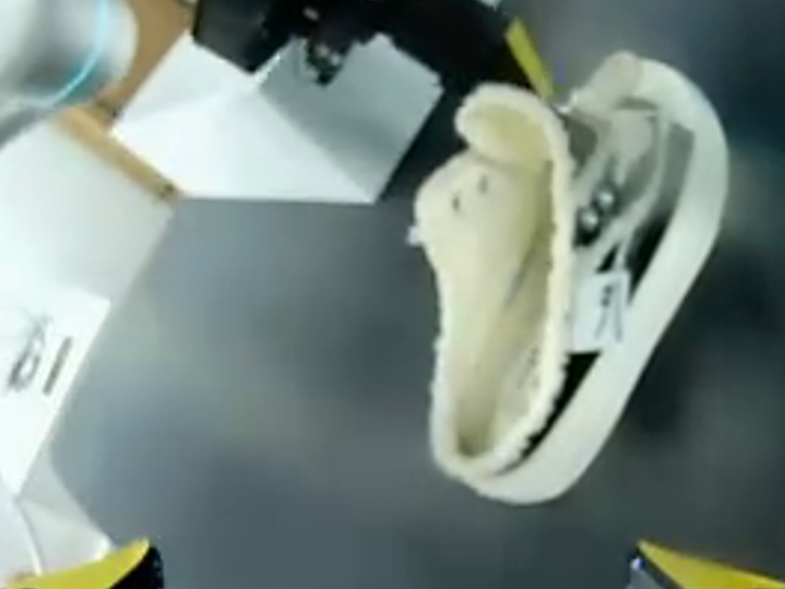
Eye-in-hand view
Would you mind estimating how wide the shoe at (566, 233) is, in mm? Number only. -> 136
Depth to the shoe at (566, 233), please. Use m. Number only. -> 0.243
